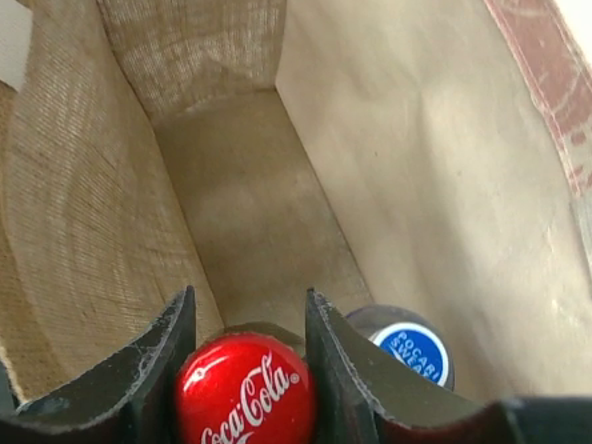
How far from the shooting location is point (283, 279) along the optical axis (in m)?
0.41

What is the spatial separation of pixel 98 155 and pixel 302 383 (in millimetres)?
211

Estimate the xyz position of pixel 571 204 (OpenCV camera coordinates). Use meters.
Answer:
(0.102, -0.006, 0.200)

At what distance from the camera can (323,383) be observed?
0.11 m

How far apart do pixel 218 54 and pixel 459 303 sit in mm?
255

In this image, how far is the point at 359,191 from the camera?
39.2 centimetres

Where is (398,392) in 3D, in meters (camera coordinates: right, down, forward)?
(0.015, 0.026, 0.080)

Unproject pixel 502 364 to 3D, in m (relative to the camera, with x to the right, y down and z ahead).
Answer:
(0.089, 0.062, 0.229)

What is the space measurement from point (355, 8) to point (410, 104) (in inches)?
2.55

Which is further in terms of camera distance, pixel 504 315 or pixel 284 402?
pixel 504 315

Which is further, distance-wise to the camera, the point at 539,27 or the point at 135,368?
the point at 539,27

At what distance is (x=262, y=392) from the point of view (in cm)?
9.4

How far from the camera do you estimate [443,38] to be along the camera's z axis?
26.9 centimetres

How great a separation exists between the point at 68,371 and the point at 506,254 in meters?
0.18

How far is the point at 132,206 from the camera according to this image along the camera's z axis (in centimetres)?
33.5

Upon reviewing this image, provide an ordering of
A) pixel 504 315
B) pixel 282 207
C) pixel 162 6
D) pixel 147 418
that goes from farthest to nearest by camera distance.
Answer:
pixel 282 207, pixel 162 6, pixel 504 315, pixel 147 418

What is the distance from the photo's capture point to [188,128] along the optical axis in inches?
17.64

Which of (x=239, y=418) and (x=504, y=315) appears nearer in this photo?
(x=239, y=418)

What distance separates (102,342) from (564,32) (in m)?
0.22

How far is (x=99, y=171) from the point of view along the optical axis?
0.27m

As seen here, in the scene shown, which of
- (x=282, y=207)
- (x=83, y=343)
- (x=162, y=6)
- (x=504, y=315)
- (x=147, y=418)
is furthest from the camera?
(x=282, y=207)

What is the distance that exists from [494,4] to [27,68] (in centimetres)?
19.6

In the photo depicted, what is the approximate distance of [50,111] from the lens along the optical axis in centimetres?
22.0
